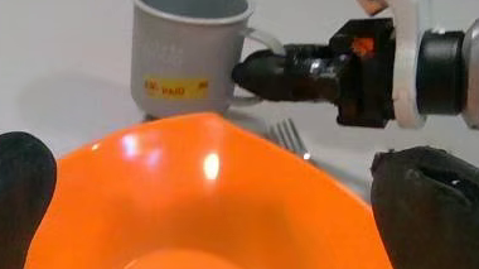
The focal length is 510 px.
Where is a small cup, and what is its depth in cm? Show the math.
Pixel: (189, 33)
Edges: (132, 48), (282, 48)
Size in the image = 282 - 132 = 150 px
Real size ≈ 9.8 cm
Depth = focal length · real size / size in the image = 510 · 9.8 / 150 = 33.3 cm
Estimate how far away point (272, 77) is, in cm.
31.9
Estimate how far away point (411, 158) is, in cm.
9.1
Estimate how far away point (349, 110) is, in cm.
29.9
